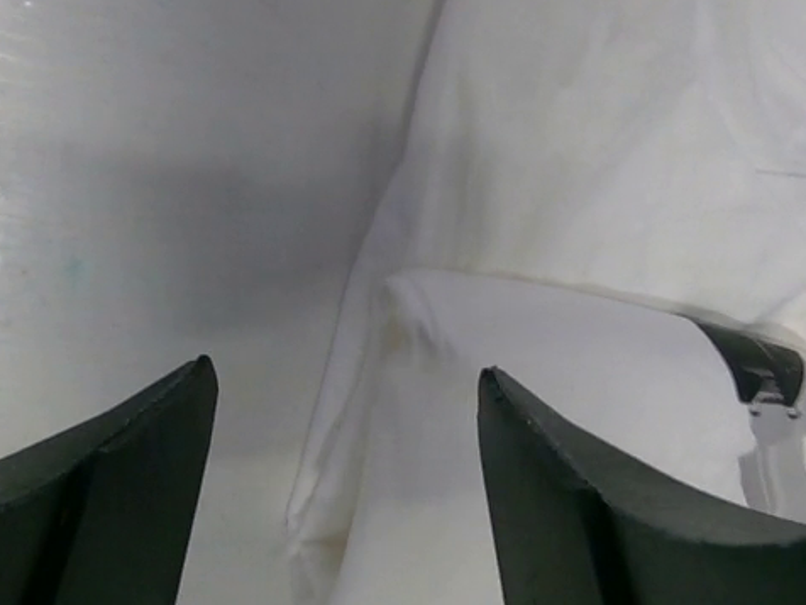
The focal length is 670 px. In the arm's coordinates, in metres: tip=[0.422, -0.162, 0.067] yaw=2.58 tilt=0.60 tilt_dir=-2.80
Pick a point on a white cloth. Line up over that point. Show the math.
White cloth: at (629, 134)
Where the gripper would land: (287, 297)
Offset right in the image ~ 0.109 m
Offset up in the image ~ 0.040 m
Image right, in the arm's axes = (cos(yaw), sin(yaw)) = (cos(2.58), sin(2.58)) = (-0.846, 0.533)
Image up, in the arm's axes = (-sin(yaw), cos(yaw)) = (-0.533, -0.846)
Move = offset right * image right + offset up * image up = 0.109 * (-0.846, 0.533) + 0.040 * (-0.533, -0.846) = (-0.114, 0.024) m
Goal = tip + move = (0.422, -0.162) + (-0.114, 0.024) = (0.308, -0.138) m
Distance to move = sqrt((-0.114)**2 + 0.024**2) = 0.116 m
Lined up already (within 0.02 m)? 0.116 >= 0.02, so no
